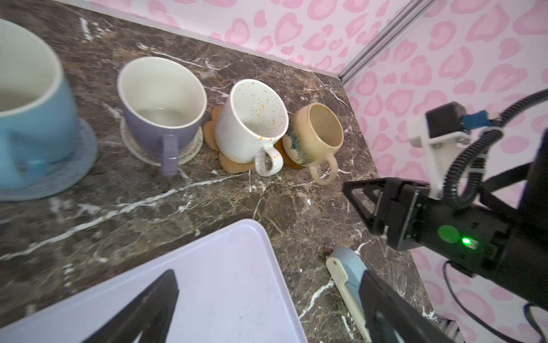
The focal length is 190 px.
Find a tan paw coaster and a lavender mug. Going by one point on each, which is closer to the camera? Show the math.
Tan paw coaster: at (231, 167), depth ≈ 31.8 cm
Lavender mug: at (160, 91), depth ≈ 25.5 cm
Compare the depths: 25.5 < 31.8
Closer: lavender mug
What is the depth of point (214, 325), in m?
0.236
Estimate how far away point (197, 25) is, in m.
0.402
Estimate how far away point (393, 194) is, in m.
0.207
